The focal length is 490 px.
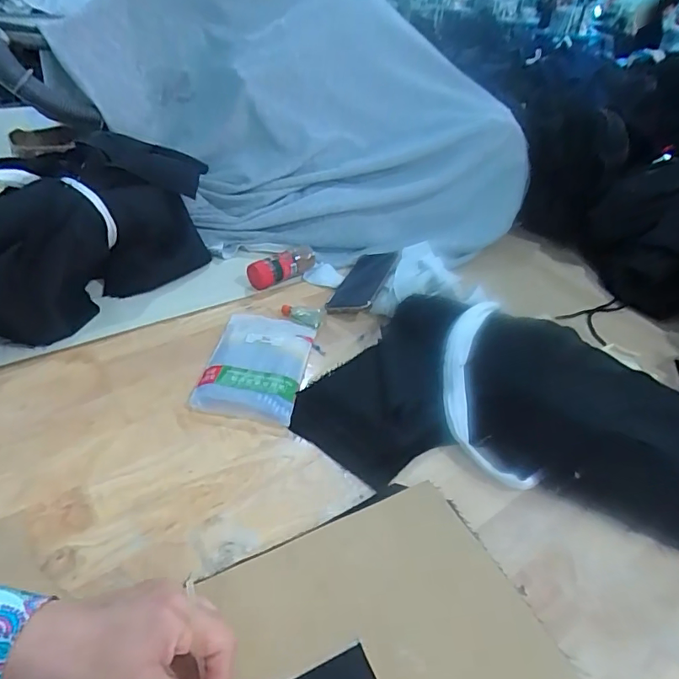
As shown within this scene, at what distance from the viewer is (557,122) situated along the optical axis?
96.6cm

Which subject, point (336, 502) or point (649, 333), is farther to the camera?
point (649, 333)

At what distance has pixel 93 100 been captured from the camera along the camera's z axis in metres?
0.876

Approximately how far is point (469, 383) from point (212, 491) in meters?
0.289

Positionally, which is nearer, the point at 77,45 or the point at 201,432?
the point at 201,432

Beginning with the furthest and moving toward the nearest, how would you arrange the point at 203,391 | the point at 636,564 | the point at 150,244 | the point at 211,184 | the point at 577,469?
the point at 211,184
the point at 150,244
the point at 203,391
the point at 577,469
the point at 636,564

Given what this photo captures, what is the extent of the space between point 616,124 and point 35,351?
3.294 feet

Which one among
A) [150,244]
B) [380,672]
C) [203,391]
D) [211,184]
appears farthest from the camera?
[211,184]

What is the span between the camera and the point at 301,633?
35.9 cm

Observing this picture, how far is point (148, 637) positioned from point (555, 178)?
102.3 cm

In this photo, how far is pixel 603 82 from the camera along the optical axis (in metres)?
1.265

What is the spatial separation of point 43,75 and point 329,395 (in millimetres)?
823

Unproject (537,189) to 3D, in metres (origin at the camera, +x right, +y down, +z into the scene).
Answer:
(0.411, -0.310, 1.019)

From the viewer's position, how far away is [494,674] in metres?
0.358

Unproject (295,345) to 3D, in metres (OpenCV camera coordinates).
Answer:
(-0.056, 0.008, 0.619)

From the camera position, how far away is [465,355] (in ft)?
1.816

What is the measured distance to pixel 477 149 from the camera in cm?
87.4

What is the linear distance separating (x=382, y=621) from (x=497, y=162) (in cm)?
77.7

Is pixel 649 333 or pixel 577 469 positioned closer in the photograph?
pixel 577 469

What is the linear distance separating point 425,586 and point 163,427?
0.991 ft

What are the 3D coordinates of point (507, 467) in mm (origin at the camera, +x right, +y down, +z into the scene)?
(171, 130, 502)

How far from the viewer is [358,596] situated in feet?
1.264

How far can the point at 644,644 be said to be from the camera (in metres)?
0.385
